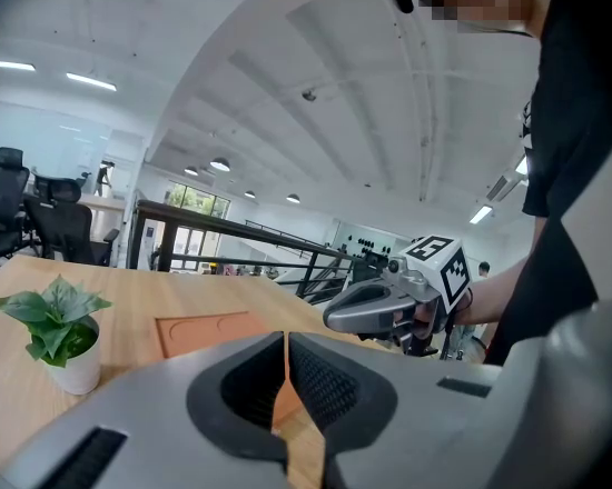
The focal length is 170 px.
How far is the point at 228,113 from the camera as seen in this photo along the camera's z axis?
10.613ft

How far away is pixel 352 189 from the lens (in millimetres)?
6090

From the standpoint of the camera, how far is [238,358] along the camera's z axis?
0.064m

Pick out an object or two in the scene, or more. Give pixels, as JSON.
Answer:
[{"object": "plant", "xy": [59, 328]}]

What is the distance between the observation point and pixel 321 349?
0.083 meters

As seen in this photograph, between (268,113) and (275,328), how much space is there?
4.305 m

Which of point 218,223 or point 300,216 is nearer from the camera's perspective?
point 218,223

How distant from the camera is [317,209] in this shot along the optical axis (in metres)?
6.441

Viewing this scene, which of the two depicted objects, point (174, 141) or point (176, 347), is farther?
point (174, 141)

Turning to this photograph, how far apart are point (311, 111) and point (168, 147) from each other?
4.898 meters

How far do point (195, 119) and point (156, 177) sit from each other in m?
2.926

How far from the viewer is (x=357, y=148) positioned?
3.874 m

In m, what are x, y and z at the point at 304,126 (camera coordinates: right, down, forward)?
(0.012, -2.778, 3.502)

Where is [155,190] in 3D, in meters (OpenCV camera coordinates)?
(-5.406, -2.053, 4.586)

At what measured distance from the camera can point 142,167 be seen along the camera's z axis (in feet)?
13.242

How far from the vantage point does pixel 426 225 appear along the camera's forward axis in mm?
4959

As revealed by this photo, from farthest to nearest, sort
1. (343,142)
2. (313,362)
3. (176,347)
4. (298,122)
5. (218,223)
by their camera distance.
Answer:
1. (343,142)
2. (298,122)
3. (218,223)
4. (176,347)
5. (313,362)

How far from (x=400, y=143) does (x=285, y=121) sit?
2622 millimetres
